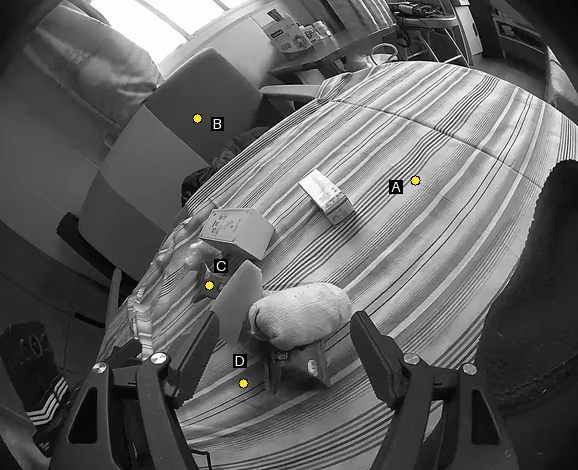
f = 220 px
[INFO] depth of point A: 21 cm
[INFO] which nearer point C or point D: Point D
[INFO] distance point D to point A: 30 cm
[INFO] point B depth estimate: 74 cm
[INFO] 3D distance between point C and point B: 79 cm
